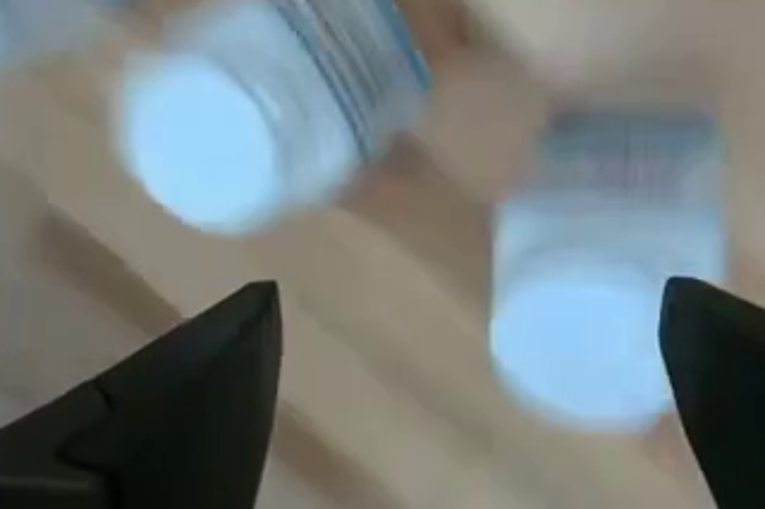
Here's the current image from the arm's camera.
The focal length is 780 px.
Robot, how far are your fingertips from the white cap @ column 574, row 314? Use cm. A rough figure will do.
around 5 centimeters

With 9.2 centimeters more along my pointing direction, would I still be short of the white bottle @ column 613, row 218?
nope

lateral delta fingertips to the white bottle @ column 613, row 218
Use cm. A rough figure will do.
3 centimeters to the right

